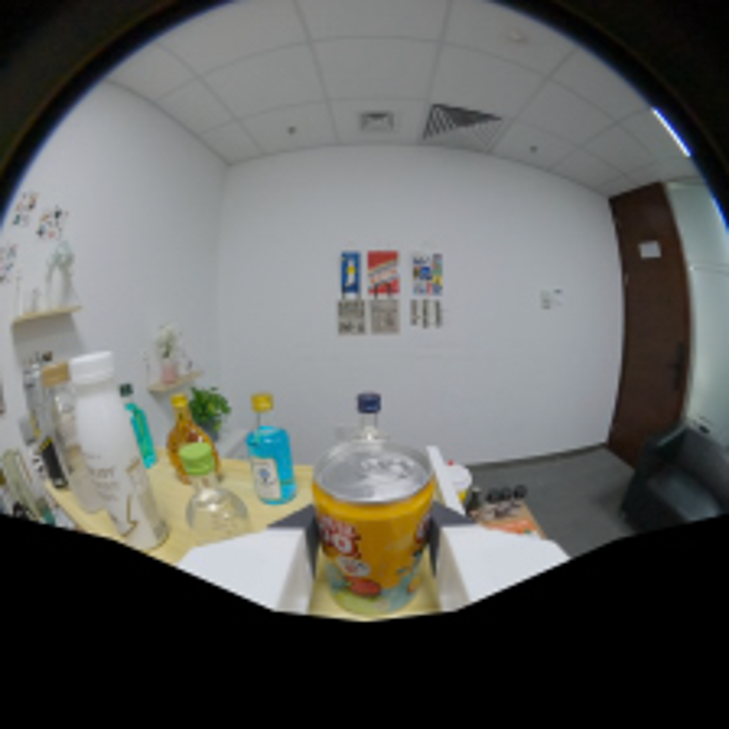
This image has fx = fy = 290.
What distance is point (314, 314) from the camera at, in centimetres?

187.6

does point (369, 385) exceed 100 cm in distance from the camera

Yes

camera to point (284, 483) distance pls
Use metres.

0.222

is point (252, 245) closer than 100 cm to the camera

No

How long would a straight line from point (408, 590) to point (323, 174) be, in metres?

2.205

